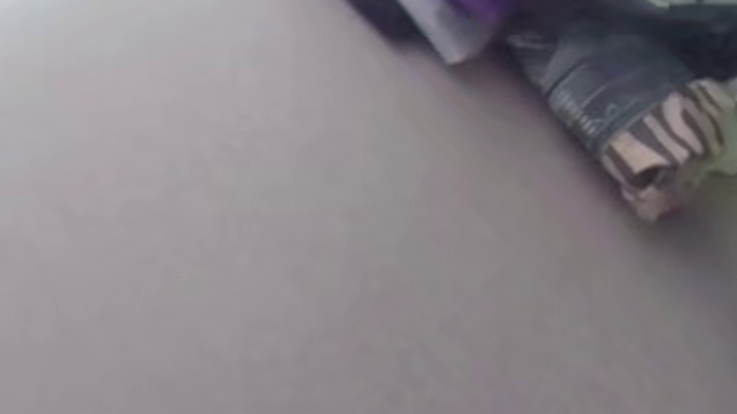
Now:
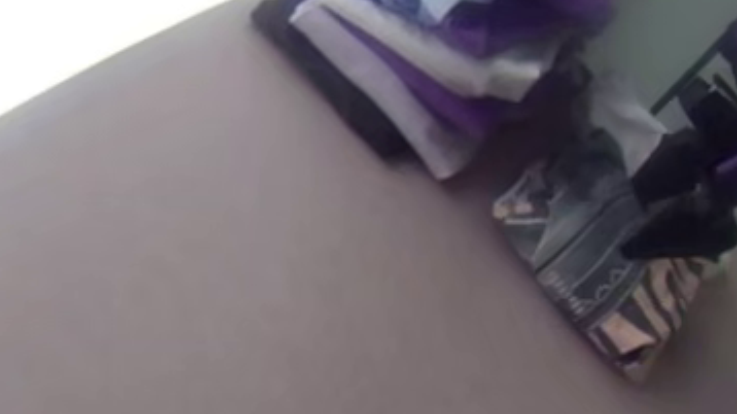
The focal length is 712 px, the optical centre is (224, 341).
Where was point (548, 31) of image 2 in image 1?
out of view
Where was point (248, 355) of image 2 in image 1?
[243, 236]
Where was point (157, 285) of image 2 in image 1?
[145, 161]
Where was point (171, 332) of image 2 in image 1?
[160, 210]
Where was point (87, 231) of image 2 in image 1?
[70, 106]
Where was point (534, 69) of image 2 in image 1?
out of view
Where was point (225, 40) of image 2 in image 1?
out of view
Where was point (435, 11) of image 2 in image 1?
out of view
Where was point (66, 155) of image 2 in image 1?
[50, 29]
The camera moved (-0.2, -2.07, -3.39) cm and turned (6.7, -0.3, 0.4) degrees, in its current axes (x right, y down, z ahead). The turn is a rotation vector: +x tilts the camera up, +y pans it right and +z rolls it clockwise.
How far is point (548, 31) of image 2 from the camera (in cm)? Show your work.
In image 1: out of view, so can't triangulate
Estimated depth: about 48.9 cm
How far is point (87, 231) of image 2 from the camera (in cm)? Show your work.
In image 1: (70, 106)
Lens distortion: too large to triangulate
Estimated depth: about 43.8 cm
